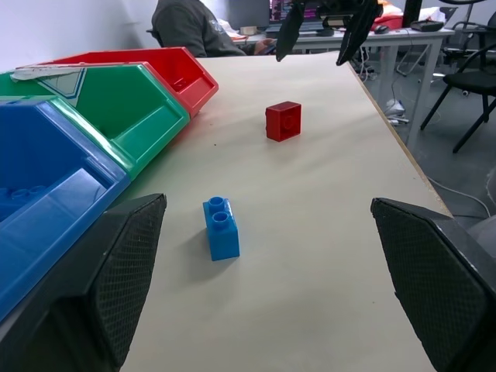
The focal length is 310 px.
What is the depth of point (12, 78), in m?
0.28
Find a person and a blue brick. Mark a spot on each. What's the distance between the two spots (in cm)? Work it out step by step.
Person: pixel (183, 27), depth ~ 103.5 cm
Blue brick: pixel (221, 227), depth ~ 16.7 cm
Difference in the image plane ~ 60.6 cm
Depth difference = 103.5 - 16.7 = 86.8 cm
Straight-line distance = sqrt(difference in the image plane**2 + depth difference**2) = sqrt(60.6**2 + 86.8**2) = 105.9 cm
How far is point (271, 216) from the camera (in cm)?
20.6
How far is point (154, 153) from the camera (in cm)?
23.8
